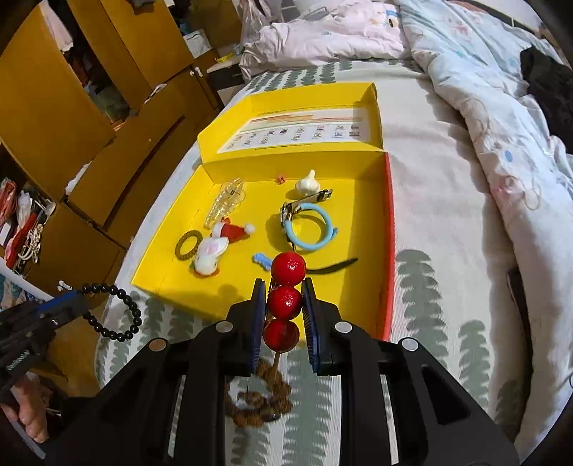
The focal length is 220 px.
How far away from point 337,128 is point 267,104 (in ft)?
0.865

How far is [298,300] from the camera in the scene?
0.108 meters

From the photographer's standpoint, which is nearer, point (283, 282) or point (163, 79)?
point (283, 282)

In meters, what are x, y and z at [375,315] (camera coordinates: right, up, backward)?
(0.097, -0.088, -0.204)

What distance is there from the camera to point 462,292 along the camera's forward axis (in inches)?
7.50

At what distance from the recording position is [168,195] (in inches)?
18.18

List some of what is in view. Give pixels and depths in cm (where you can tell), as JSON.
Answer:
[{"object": "red three-ball hairpin", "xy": [284, 301], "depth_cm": 10.5}, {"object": "clear clip", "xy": [227, 200]}, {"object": "brown bead bracelet", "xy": [261, 398]}, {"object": "blue ring band", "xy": [309, 225]}]

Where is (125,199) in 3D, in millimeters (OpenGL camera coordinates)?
(-753, 148, -864)

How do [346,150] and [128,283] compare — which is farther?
[128,283]

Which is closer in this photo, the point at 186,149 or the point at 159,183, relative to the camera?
the point at 159,183

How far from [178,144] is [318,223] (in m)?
1.182

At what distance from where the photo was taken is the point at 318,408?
174 mm

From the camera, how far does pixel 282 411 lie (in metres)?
0.174

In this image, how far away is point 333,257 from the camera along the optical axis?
0.258m

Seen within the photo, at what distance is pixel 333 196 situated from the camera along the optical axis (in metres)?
0.318

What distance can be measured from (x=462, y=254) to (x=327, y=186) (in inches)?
8.80

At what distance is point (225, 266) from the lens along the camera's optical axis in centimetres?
29.8

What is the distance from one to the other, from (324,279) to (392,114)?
0.384m
